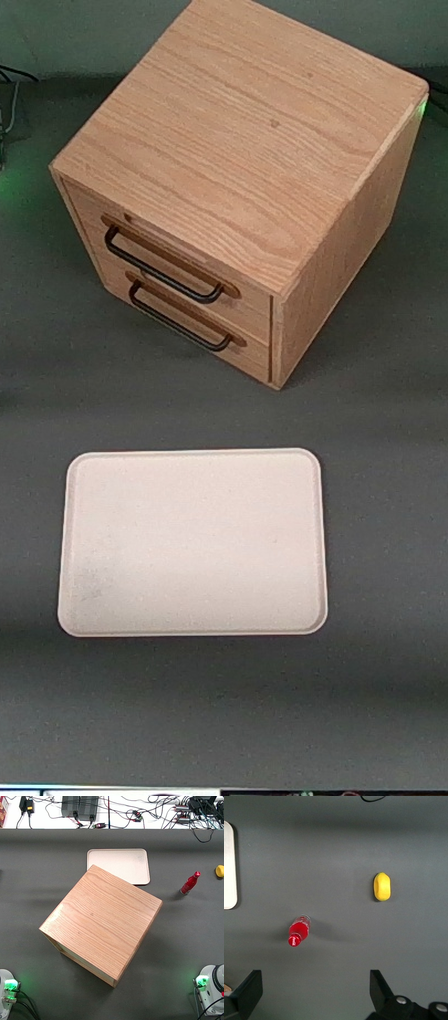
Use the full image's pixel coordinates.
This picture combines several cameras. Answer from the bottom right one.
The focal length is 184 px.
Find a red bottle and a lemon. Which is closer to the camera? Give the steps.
Red bottle: at (299, 931), depth ≈ 45.4 cm
Lemon: at (381, 886), depth ≈ 54.4 cm
Compare the depths: 45.4 < 54.4
Closer: red bottle
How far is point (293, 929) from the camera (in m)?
0.47
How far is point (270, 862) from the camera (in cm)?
57.6
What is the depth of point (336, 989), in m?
0.65
